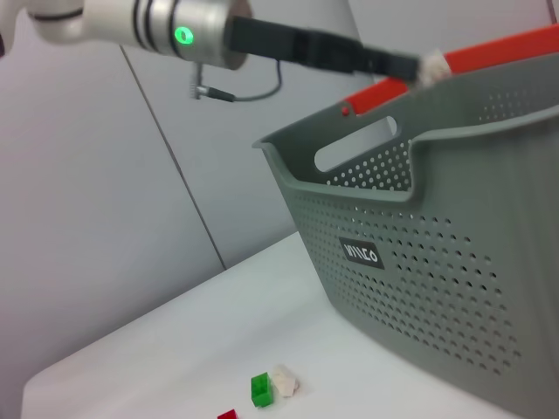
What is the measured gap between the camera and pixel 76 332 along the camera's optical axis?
77.1 cm

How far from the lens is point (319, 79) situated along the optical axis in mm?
857

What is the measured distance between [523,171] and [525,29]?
0.363 metres

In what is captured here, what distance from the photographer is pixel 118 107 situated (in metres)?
0.747

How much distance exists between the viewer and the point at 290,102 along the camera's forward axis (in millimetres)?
844

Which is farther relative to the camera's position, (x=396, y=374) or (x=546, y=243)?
(x=396, y=374)

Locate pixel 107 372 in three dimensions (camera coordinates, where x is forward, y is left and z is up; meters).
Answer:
(0.643, 0.213, -0.194)

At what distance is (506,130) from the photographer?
0.750 feet

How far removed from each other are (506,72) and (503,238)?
1.048ft

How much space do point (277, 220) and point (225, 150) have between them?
0.471ft

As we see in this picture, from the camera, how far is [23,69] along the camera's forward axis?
27.39 inches

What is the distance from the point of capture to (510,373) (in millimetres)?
312

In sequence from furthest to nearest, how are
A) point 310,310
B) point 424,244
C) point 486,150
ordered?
point 310,310 > point 424,244 > point 486,150

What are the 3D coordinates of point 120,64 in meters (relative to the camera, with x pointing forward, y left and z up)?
(0.740, 0.228, 0.205)

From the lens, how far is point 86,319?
0.774 m

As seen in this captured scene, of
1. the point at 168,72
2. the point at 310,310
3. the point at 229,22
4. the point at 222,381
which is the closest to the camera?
the point at 229,22

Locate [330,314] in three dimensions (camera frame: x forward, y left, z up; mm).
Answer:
(555, -48, -109)

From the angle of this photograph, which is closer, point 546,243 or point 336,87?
point 546,243

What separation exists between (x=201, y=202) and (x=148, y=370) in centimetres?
28.7

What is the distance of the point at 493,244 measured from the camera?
271 millimetres

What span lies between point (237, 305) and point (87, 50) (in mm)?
399

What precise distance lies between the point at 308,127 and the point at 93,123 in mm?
345

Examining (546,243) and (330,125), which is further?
(330,125)
